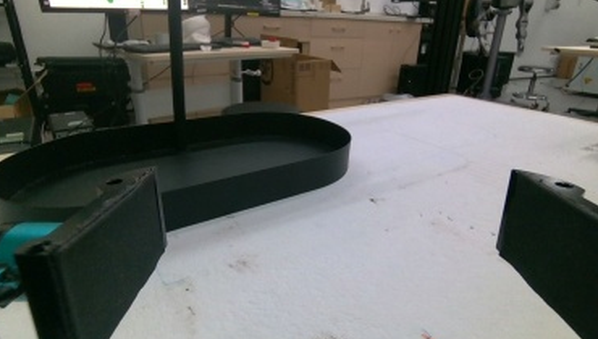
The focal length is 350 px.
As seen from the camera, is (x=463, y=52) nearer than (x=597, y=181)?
No

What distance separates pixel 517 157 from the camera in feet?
1.300

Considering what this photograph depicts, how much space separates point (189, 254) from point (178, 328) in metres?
0.057

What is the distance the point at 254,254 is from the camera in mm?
219

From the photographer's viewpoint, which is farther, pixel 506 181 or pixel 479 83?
pixel 479 83

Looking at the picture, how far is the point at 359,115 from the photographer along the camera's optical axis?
546mm

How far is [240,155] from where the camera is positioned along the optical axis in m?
0.369

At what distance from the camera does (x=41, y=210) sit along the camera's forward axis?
20.4 cm

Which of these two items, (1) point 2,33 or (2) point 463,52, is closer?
(1) point 2,33

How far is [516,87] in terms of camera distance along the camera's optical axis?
3647 millimetres

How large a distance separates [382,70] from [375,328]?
335.9 centimetres

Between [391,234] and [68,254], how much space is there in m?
0.215

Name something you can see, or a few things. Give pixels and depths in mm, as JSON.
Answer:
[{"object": "black oval tray", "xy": [172, 163], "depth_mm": 344}]

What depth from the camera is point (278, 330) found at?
0.549 feet

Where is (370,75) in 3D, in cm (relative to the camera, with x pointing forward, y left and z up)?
(323.5, -66.4, 87.6)

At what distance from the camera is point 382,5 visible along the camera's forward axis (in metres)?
3.220

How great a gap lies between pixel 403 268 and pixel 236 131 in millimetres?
257

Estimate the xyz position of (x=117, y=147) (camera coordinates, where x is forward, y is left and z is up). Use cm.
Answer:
(33.7, 17.6, 2.1)
